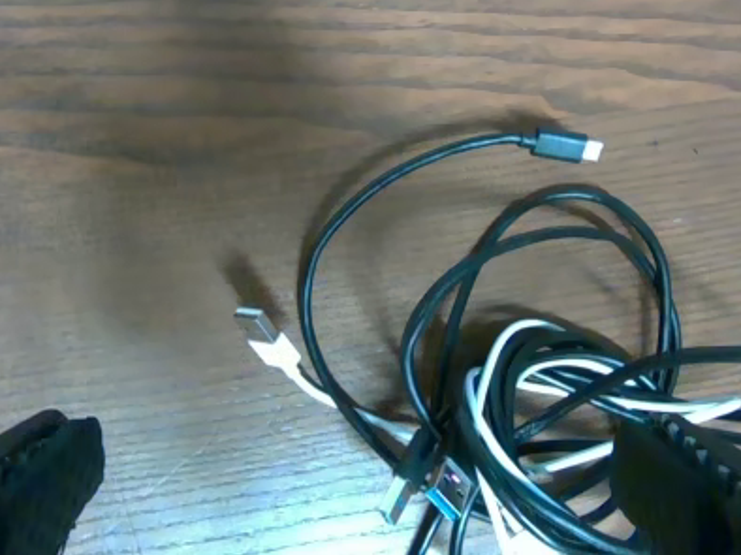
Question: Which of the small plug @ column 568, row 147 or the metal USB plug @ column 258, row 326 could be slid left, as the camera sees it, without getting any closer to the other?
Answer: the metal USB plug

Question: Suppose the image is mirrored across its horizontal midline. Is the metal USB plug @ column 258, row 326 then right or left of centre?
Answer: left

